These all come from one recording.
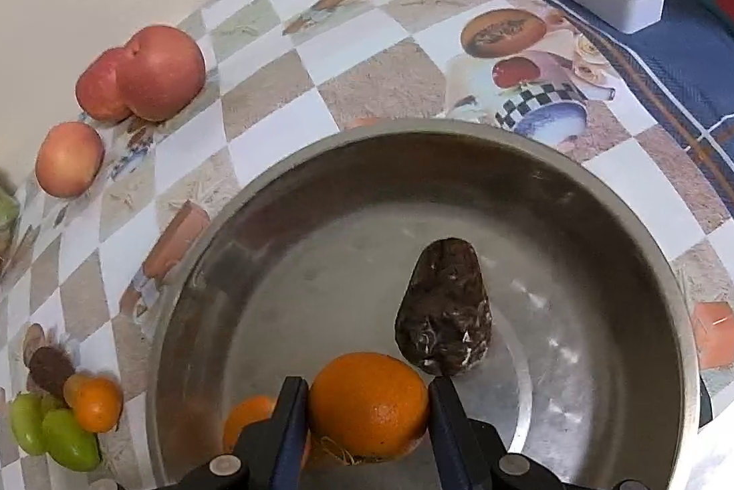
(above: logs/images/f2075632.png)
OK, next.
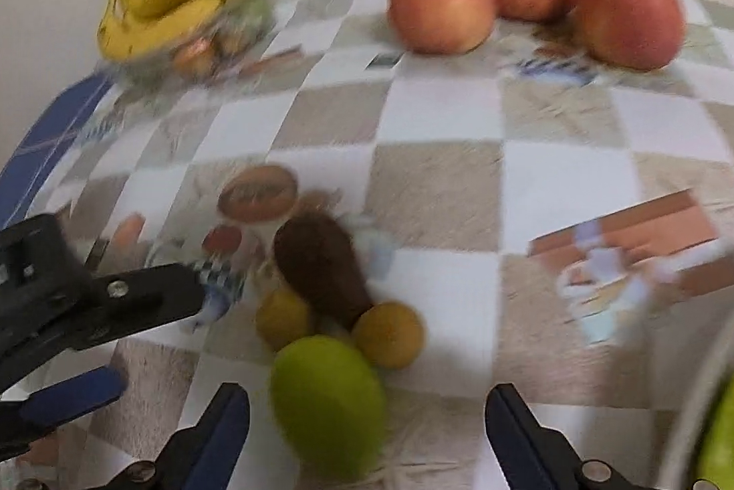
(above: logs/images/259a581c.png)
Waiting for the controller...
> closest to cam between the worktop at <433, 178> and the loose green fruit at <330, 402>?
the loose green fruit
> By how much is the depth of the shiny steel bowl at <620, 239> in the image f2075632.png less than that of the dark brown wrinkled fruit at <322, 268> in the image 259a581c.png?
0.031 metres
